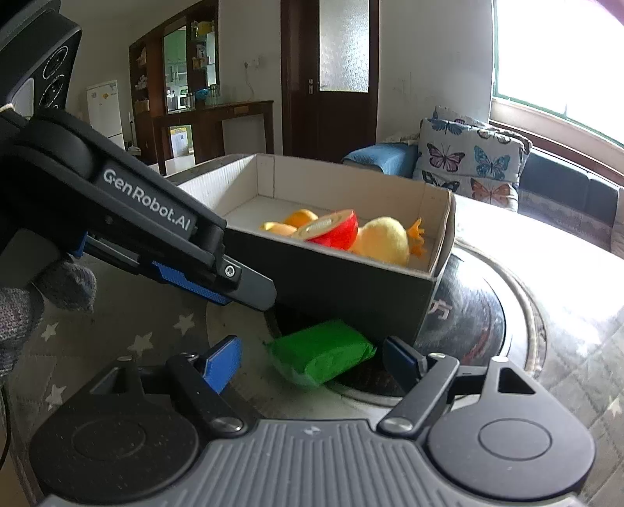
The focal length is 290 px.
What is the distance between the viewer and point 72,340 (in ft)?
0.619

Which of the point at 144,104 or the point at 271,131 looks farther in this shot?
the point at 144,104

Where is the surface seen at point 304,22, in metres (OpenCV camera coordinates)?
(-0.064, -2.079, 1.766)

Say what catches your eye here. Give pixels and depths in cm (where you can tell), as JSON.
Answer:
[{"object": "round dark plate", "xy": [468, 312], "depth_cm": 23.2}, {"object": "cardboard box", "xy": [351, 289], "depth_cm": 19.0}, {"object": "yellow plush", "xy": [384, 238], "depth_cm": 22.9}, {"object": "green packet", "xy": [320, 353], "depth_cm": 16.6}, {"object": "orange toy duck", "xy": [300, 218]}]

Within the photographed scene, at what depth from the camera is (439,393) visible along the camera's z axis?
0.225ft

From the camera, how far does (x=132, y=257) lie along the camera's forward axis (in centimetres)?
14.0

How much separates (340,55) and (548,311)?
2472mm

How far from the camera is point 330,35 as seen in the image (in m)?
1.820

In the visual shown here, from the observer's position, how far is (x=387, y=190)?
0.325m

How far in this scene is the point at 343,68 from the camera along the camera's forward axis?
1956 mm

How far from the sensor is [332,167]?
34.2 cm

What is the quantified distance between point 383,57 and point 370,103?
36.1cm

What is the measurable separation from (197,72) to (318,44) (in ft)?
4.989

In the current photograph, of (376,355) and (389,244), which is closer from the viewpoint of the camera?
(376,355)

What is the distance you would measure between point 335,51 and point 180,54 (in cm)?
245.9

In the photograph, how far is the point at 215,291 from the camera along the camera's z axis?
0.126 m

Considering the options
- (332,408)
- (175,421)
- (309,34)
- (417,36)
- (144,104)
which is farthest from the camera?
(144,104)

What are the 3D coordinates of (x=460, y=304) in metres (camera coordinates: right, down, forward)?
(0.135, 0.031, 0.240)
